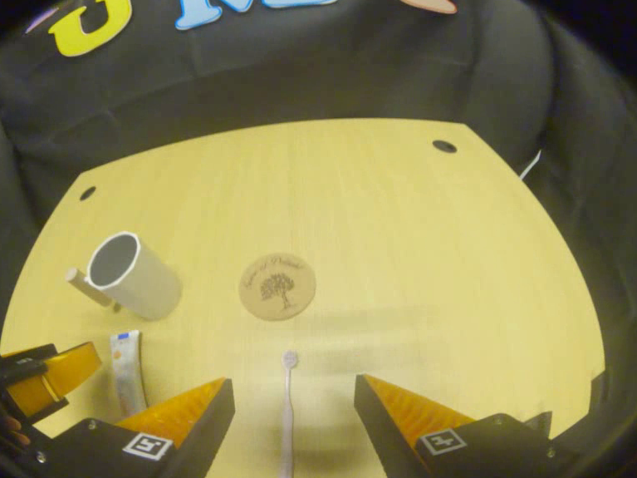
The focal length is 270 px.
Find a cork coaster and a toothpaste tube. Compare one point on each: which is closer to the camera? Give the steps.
Cork coaster: at (277, 284), depth ≈ 28.6 cm
Toothpaste tube: at (122, 341), depth ≈ 25.7 cm
Depths: 25.7 < 28.6
Closer to the camera: toothpaste tube
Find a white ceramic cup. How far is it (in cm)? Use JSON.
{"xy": [129, 272], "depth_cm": 20.9}
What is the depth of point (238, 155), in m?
0.496
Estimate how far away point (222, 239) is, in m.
0.347
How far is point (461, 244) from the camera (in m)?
0.288
